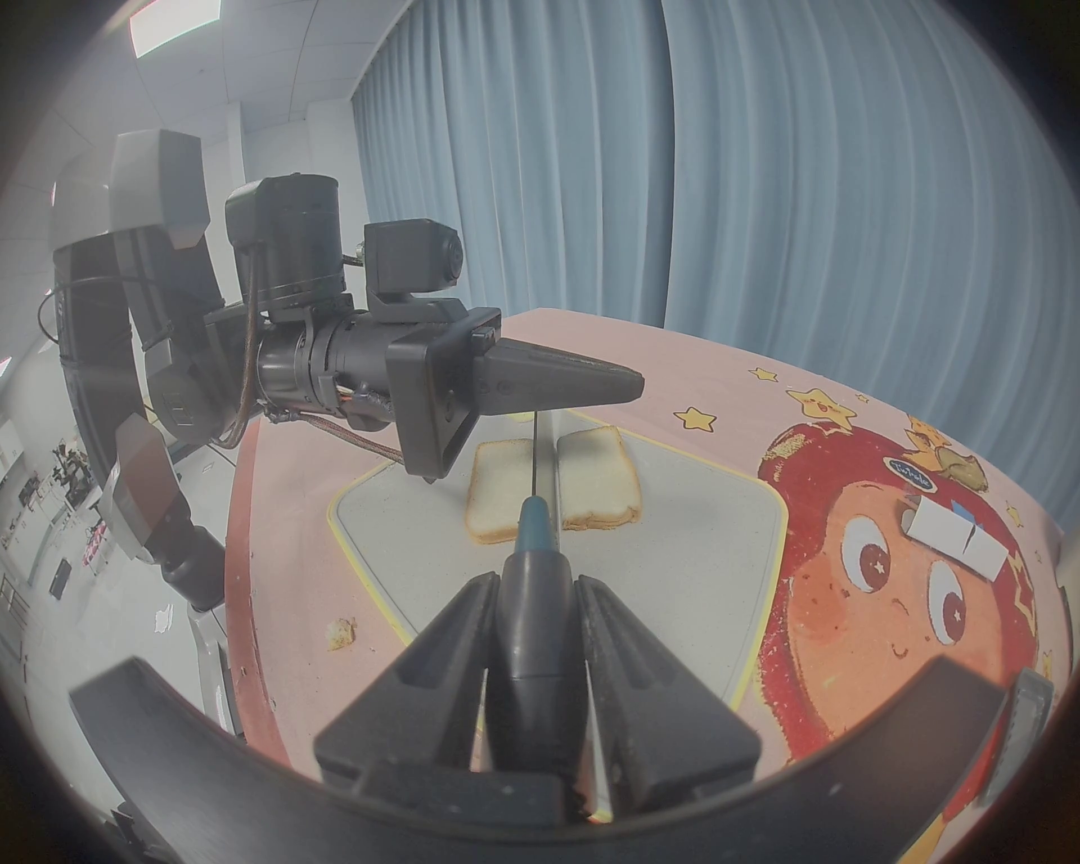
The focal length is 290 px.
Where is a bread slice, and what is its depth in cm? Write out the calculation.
Position in the image: (598, 478)
Endpoints: (559, 480), (637, 475)
Span in the image = sqrt((637 - 559)^2 + (480 - 475)^2) = 78 px
Physical span: about 4.7 cm
Distance from the camera = focal length * physical span / span in the image = 290 * 4.7 / 78 = 17.5 cm
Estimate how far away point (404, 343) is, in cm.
8.3
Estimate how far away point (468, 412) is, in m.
0.122
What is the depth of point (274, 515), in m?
0.178
